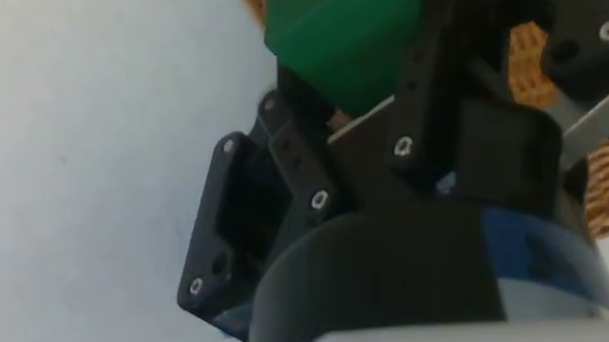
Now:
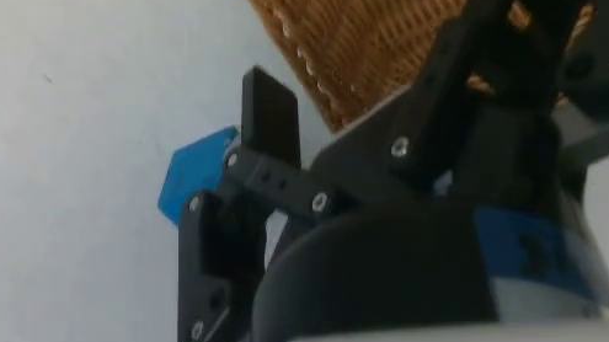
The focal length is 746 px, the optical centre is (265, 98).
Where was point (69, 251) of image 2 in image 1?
[70, 322]
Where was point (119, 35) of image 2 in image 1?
[145, 116]
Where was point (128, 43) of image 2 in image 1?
[154, 124]
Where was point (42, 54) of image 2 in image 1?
[58, 135]
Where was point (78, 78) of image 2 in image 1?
[95, 157]
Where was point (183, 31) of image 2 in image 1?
[215, 112]
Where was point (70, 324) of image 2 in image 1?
out of view
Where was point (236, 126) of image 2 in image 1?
hidden
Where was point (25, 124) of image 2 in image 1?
[32, 202]
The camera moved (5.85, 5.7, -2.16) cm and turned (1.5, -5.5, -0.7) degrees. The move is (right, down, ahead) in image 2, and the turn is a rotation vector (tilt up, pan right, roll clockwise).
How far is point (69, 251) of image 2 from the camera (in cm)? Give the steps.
Same point in image 1: (70, 322)
Lens distortion: small
Corrected for the turn = (70, 322) rotated by (-1.5, 5.5, 0.7) degrees = (141, 337)
Shift in y = 337 − 251 = 86 px
Pixels from centre = 337 − 98 = 239 px
Depth = (focal length × move down − pixels from centre × move ahead) ÷ shift = (746 × 5.7 − 239 × (-2.16)) ÷ 86 = (4252.2 − (-516.24)) ÷ 86 = 4768.44 ÷ 86 = 55.4 cm
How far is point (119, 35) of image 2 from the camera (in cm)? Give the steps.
Same point in image 1: (145, 116)
Lens distortion: small
Corrected for the turn = (145, 116) rotated by (-1.5, 5.5, 0.7) degrees = (217, 134)
Shift in y = 134 − 35 = 99 px
Pixels from centre = 134 − 98 = 36 px
Depth = (focal length × move down − pixels from centre × move ahead) ÷ shift = (746 × 5.7 − 36 × (-2.16)) ÷ 99 = (4252.2 − (-77.76)) ÷ 99 = 4329.96 ÷ 99 = 43.7 cm
